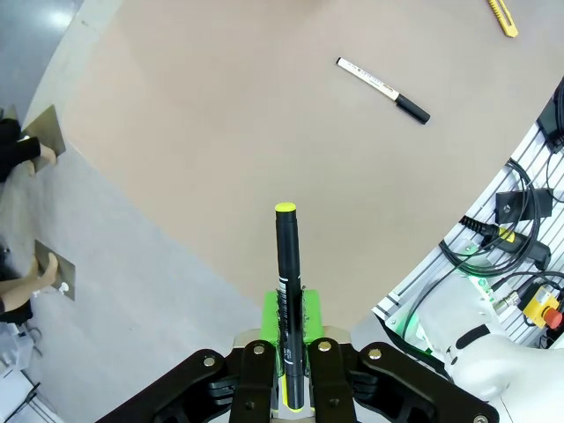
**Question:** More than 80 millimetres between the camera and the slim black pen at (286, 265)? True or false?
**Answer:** True

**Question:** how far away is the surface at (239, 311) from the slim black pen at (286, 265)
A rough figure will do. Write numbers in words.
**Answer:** One thousand four hundred thirty-eight millimetres

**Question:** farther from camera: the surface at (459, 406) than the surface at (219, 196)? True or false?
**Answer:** False

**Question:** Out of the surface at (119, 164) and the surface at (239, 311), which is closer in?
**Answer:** The surface at (119, 164)

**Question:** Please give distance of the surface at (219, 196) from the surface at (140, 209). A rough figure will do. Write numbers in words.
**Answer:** One hundred thirty-four millimetres

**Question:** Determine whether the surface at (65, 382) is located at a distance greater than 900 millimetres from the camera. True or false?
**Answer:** True

